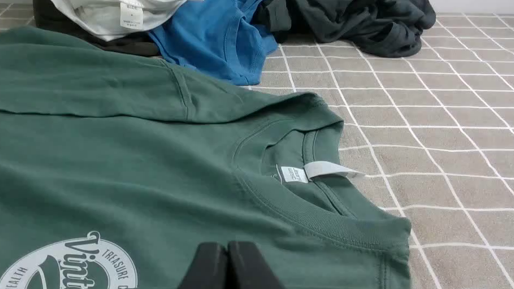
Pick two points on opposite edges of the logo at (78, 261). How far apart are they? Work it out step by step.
Actual span ≈ 7.4 cm
Edge pixels: (13, 264), (131, 259)
Span in the image = sqrt((131 - 13)^2 + (264 - 259)^2) = 118 px
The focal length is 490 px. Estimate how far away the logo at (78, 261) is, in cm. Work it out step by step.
Depth = focal length * actual span / span in the image = 490 * 7.4 / 118 = 30.7 cm
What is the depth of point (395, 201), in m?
0.375
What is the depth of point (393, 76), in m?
0.556
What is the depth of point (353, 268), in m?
0.319
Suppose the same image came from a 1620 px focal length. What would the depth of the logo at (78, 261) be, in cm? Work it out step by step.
Depth = focal length * actual span / span in the image = 1620 * 7.4 / 118 = 101.6 cm
